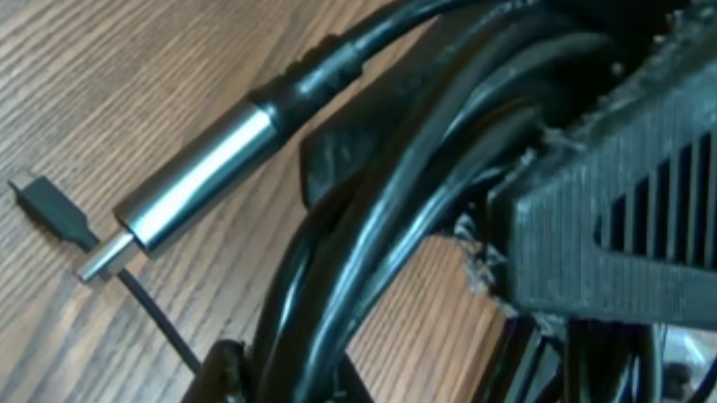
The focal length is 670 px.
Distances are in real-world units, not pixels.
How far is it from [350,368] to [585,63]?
6.2 cm

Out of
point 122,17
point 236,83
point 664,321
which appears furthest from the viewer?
point 236,83

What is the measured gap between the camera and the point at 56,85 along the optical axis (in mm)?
238

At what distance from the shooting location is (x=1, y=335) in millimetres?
220

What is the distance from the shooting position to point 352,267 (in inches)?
3.24

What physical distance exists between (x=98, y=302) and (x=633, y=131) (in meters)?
0.203

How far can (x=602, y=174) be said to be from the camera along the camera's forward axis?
9.6cm

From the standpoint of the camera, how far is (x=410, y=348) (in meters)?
0.340

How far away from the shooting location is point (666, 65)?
10.3 cm

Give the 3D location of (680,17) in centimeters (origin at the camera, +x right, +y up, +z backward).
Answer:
(5.2, 3.0, -11.2)

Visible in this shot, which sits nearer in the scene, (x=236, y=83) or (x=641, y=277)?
(x=641, y=277)

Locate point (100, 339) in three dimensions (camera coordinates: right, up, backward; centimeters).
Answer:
(-9.5, -5.1, -24.2)

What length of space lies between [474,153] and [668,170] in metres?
0.030

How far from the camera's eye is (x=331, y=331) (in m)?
0.080

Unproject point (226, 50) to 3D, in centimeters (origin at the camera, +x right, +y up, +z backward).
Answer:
(-5.8, 6.6, -28.7)

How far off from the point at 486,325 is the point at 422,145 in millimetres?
302

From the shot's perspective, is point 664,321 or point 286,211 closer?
point 664,321

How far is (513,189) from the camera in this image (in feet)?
0.301

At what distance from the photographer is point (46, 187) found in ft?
0.758

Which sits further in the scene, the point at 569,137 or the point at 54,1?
the point at 54,1

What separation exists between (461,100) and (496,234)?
19 mm

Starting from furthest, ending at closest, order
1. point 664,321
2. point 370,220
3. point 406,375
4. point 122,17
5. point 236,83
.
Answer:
point 406,375
point 236,83
point 122,17
point 664,321
point 370,220

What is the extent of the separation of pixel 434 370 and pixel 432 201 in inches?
10.67
